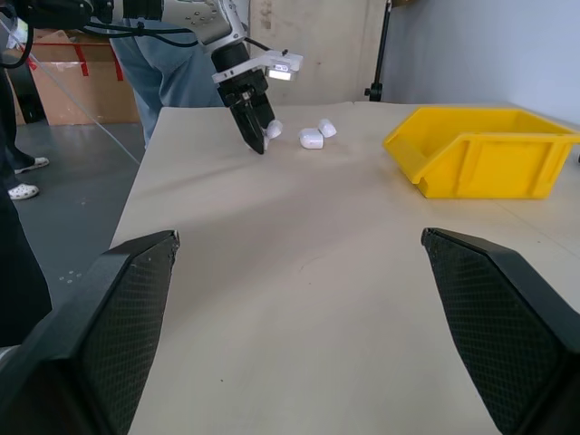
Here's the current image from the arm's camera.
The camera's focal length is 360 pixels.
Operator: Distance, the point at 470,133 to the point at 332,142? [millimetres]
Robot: Roughly 230 mm in a straight line.
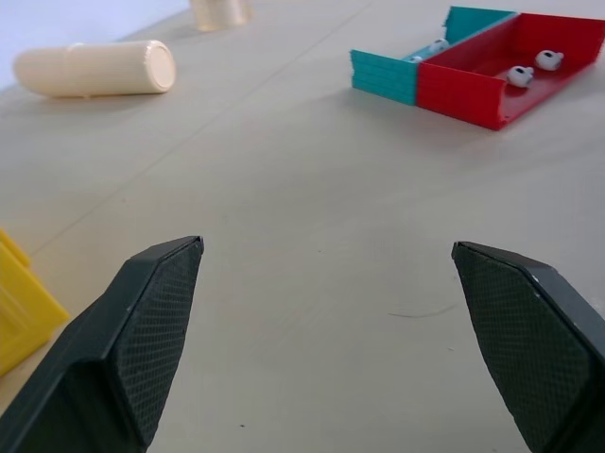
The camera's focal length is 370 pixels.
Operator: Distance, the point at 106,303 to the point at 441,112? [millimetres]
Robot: Roughly 306 mm in a straight line.
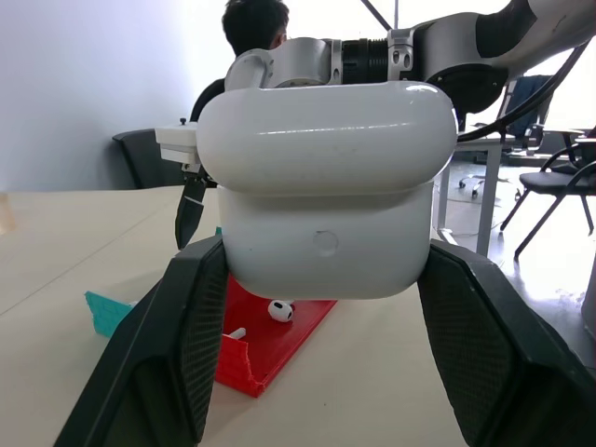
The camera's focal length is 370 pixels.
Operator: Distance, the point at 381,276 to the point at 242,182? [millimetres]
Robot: Roughly 38 mm in a straight line.
